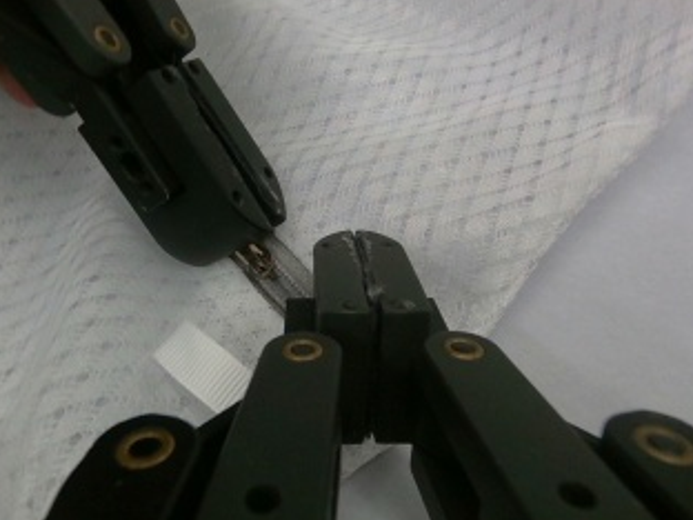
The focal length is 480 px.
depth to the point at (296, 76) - 14.6 cm
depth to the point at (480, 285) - 11.5 cm
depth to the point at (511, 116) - 13.8 cm
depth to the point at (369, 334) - 7.6 cm
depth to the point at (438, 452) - 7.0 cm
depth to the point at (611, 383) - 10.4 cm
